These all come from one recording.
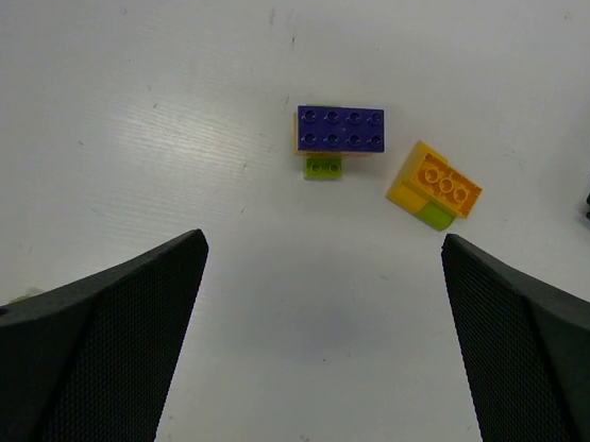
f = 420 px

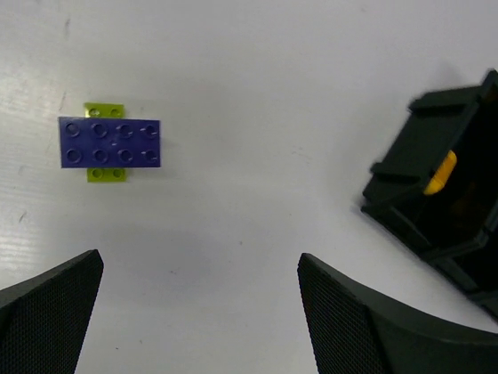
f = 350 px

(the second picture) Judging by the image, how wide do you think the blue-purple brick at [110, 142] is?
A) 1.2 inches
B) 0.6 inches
A
